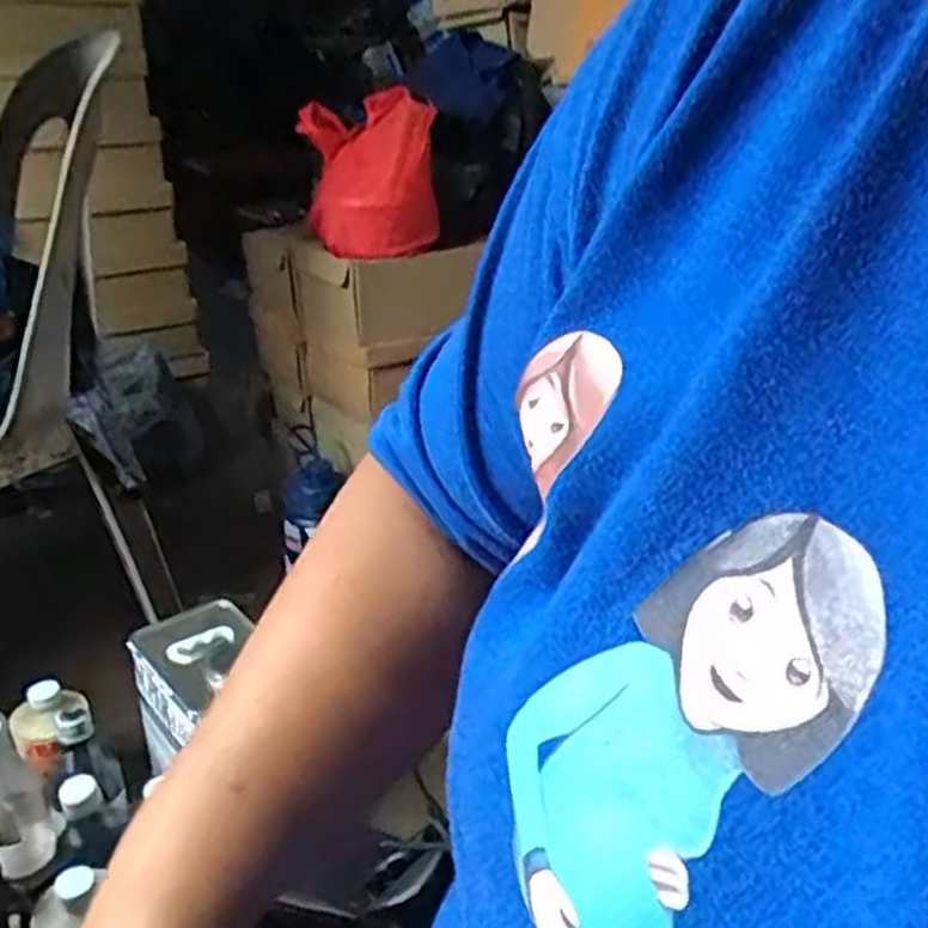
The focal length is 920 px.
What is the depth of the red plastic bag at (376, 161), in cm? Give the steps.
Edge pixels: (378, 91), (378, 259)
Real span: about 20.6 cm
Span in the image = 259 - 91 = 168 px
Distance = focal length * real span / span in the image = 920 * 20.6 / 168 = 112.8 cm
